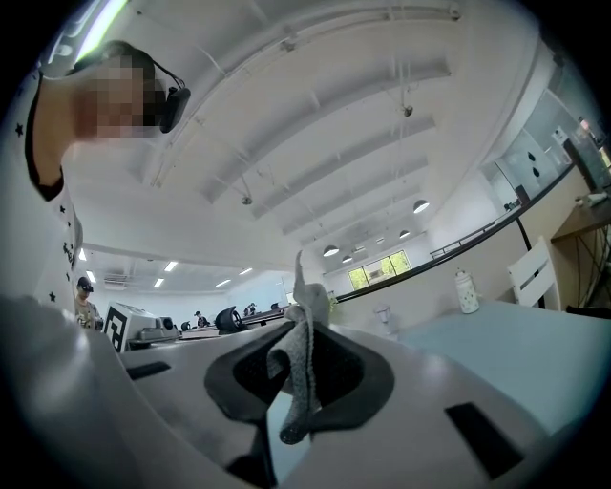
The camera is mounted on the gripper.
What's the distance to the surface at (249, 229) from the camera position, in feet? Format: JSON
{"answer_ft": 12.2}

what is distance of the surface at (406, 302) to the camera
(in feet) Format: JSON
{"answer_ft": 2.0}

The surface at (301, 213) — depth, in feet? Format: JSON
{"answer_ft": 14.7}

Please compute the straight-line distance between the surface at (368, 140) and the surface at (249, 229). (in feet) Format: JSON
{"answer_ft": 12.1}

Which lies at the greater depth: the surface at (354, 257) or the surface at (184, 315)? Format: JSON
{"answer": "surface at (354, 257)"}

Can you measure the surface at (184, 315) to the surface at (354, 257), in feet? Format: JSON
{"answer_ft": 23.8}

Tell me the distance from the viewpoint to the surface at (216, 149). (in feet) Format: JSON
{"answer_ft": 6.1}

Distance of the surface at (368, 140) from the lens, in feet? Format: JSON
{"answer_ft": 8.8}

